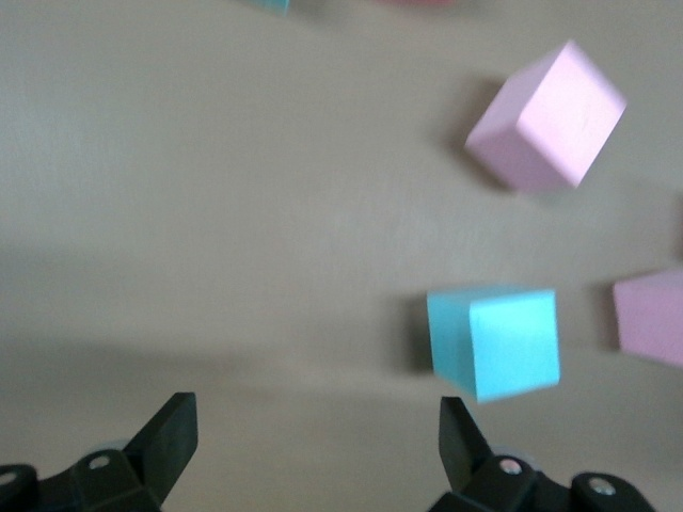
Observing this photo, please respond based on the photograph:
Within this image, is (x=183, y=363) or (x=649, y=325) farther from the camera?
(x=649, y=325)

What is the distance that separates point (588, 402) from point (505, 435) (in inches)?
3.23

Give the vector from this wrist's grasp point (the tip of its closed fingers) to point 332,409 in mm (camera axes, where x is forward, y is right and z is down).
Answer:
(122, 2, 41)

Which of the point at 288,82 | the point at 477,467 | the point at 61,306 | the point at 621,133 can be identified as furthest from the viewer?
the point at 621,133

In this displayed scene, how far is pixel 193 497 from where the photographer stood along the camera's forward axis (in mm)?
264

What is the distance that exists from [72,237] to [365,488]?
0.25m

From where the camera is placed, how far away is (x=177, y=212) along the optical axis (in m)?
0.26

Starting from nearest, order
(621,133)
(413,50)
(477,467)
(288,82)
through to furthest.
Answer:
1. (477,467)
2. (288,82)
3. (413,50)
4. (621,133)

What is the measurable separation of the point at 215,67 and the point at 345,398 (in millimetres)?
235

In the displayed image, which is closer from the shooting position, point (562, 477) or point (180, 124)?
point (180, 124)

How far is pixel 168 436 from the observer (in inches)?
4.96

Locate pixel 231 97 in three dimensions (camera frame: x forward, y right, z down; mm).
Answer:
(263, -72, -104)

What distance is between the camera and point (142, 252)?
252 millimetres

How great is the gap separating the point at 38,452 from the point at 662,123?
0.52 m

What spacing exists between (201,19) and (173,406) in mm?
235

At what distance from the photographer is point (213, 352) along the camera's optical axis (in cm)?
26.4

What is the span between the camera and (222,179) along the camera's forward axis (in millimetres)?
263

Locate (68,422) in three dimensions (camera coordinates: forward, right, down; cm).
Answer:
(24.5, -16.5, 9.7)

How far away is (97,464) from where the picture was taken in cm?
10.2

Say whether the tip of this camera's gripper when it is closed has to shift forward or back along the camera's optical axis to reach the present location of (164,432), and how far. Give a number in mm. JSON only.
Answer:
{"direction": "back", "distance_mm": 41}

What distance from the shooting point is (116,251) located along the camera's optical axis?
24.8cm

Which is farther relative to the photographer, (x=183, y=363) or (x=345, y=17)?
(x=345, y=17)

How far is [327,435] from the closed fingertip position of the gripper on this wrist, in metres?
0.14

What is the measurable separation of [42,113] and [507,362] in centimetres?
31.1

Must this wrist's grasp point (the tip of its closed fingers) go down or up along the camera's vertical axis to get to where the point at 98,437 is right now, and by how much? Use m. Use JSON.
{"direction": "down", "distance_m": 0.045}

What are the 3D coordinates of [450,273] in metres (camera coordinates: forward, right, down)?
(0.306, 0.078, 0.010)

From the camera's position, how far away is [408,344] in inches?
11.78
